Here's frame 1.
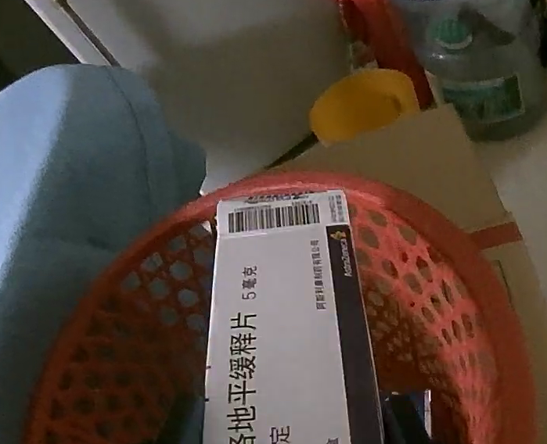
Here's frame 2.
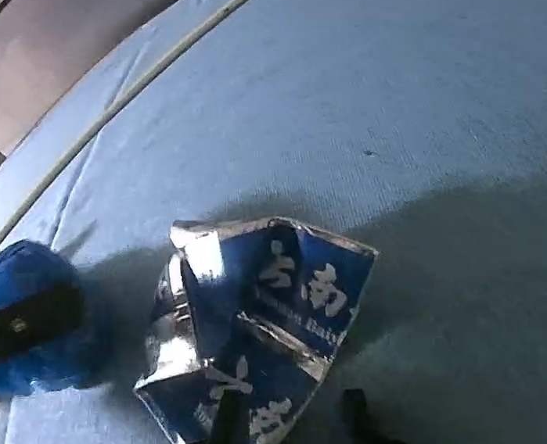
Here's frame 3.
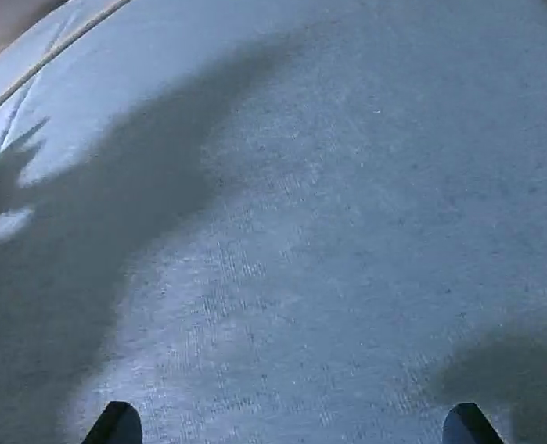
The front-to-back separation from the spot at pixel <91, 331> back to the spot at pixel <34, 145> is 5.7 inches.
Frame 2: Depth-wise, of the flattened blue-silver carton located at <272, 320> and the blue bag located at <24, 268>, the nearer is the flattened blue-silver carton.
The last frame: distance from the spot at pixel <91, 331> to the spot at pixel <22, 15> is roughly 29.0 inches
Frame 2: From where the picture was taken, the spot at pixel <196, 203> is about 9.1 inches away.
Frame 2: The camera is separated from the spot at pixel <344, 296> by 4.8 inches.
